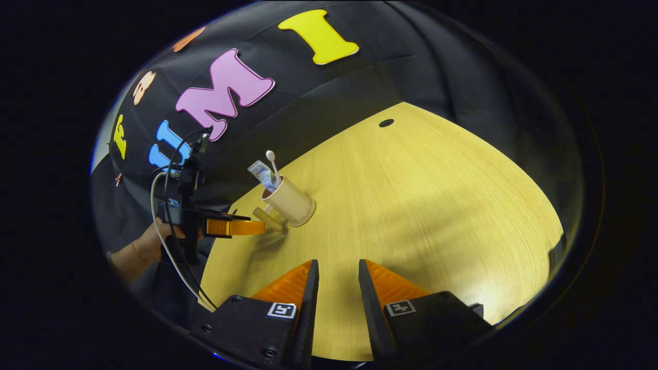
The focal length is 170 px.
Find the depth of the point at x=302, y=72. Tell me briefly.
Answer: 41.5 cm, roughly.
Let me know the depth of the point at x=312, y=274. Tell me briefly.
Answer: Close to 11.9 cm.
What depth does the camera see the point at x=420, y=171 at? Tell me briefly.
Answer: 26.5 cm from the camera.
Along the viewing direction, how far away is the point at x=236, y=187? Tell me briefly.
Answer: Roughly 77.6 cm from the viewpoint.
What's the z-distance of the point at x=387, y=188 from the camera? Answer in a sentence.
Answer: I'd say 28.9 cm.
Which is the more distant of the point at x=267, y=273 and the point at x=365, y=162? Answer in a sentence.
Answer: It would be the point at x=365, y=162.
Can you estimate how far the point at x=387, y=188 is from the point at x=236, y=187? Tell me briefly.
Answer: Around 77.2 cm, point to point.
